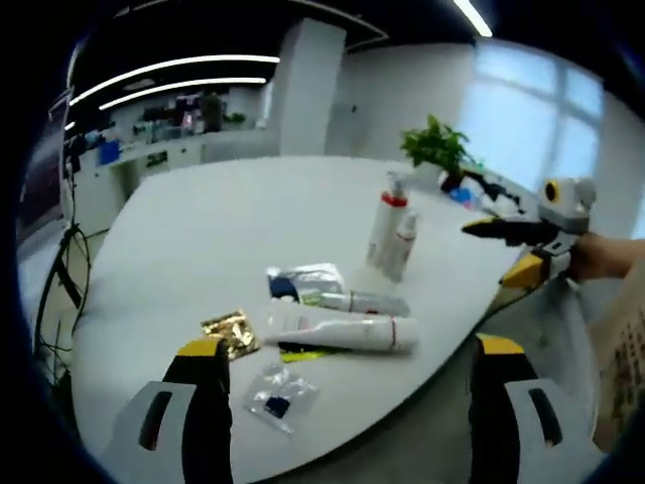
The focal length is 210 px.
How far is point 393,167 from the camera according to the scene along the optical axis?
1288 millimetres

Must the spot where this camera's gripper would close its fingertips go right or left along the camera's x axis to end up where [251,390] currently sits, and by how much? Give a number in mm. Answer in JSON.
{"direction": "left", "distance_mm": 93}

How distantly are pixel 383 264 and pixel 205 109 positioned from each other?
164.37 inches

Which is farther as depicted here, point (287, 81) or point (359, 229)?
point (287, 81)

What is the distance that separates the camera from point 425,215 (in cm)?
65.6

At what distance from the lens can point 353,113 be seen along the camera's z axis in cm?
284.7

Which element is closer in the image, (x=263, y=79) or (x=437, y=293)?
(x=437, y=293)

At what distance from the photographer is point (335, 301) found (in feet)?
0.871

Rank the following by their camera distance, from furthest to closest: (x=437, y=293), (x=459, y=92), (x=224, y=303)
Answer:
(x=459, y=92), (x=437, y=293), (x=224, y=303)

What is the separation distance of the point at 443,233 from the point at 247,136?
1174 mm

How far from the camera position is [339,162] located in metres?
1.128

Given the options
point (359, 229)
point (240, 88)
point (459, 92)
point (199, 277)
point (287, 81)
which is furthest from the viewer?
point (240, 88)

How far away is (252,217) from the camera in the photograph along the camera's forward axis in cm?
46.6

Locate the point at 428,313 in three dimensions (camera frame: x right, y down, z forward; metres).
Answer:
(0.133, 0.100, 0.304)

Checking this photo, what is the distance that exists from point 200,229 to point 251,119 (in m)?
5.089

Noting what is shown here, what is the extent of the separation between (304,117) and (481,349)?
9.922 ft

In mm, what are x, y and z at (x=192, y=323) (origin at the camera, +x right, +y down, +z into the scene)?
(-197, 98, 216)

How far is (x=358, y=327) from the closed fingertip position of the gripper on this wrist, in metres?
0.119

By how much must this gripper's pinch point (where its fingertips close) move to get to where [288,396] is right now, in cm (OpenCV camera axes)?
(-5.3, 10.1, 5.1)

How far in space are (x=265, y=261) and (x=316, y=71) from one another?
289.5 centimetres

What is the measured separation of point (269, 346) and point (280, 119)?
2.858 m

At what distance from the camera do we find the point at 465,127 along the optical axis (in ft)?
5.833

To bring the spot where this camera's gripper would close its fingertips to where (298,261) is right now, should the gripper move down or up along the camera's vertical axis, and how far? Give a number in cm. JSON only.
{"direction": "up", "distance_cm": 2.8}

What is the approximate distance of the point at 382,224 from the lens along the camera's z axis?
1.130ft

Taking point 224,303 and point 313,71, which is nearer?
point 224,303

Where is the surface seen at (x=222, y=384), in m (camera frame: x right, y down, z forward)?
(-0.050, 0.057, 0.065)

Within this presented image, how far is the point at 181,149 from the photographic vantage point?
1.502 metres
